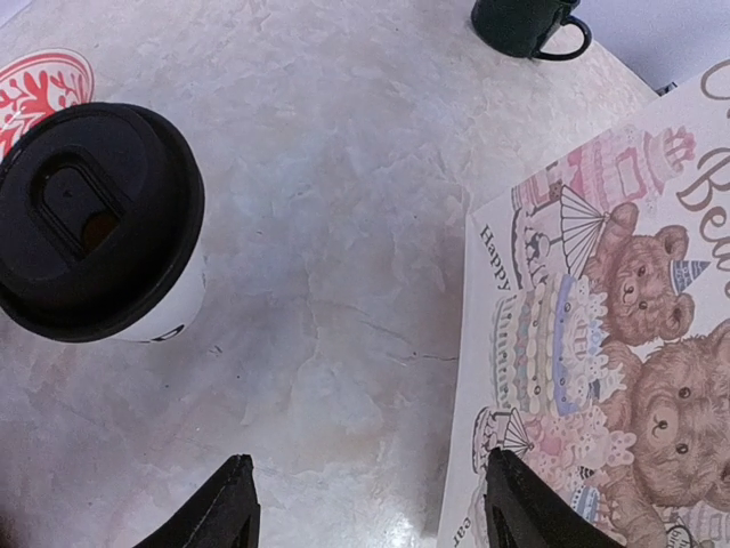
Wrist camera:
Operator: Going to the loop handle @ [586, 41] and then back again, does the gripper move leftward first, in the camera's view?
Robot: no
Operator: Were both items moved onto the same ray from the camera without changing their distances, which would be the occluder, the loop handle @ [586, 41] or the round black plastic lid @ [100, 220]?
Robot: the round black plastic lid
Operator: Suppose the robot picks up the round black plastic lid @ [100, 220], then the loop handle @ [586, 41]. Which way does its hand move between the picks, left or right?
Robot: right
